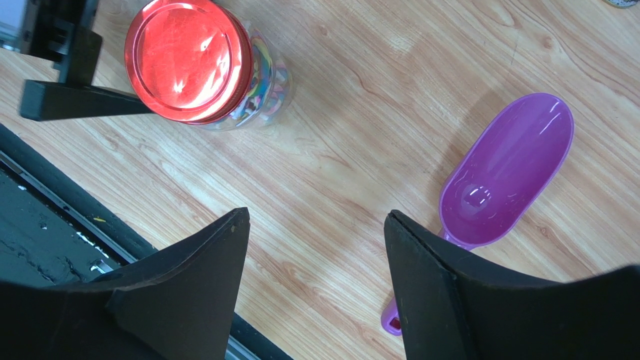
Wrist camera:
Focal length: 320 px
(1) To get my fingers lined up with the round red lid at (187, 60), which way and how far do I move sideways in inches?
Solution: Left by 2.3 in
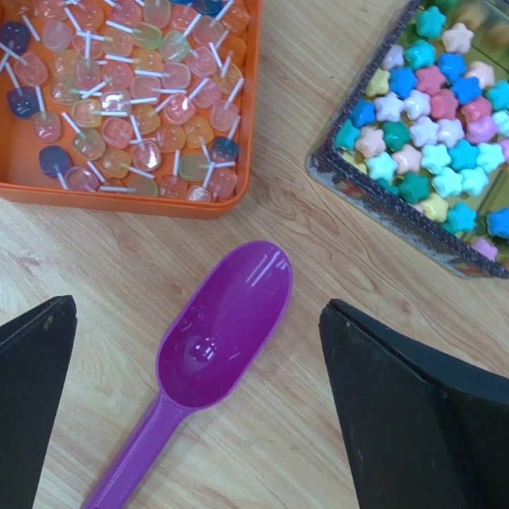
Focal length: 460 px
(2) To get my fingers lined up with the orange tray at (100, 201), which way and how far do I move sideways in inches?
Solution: Left by 2.5 in
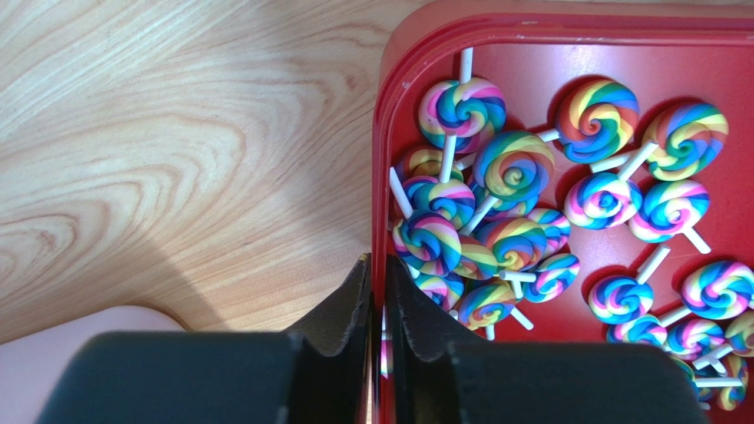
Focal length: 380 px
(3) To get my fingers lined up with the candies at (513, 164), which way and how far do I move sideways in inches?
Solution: Right by 1.8 in
